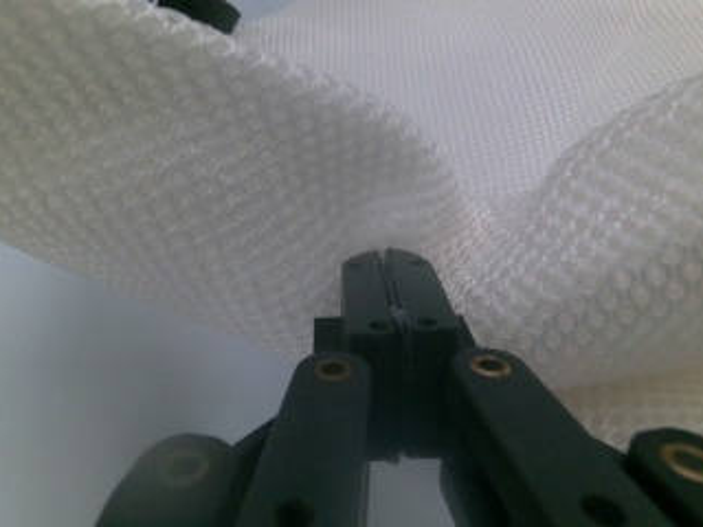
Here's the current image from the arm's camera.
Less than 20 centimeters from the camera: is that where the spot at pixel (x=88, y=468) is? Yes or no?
yes
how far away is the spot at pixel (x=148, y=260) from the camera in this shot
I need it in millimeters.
107 millimeters
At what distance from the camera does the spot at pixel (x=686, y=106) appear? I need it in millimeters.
93 millimeters
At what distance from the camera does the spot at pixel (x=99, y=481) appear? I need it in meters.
0.144 meters
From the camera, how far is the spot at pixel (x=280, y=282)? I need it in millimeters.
118 millimeters
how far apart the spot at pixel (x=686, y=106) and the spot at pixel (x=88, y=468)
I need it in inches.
7.2 inches
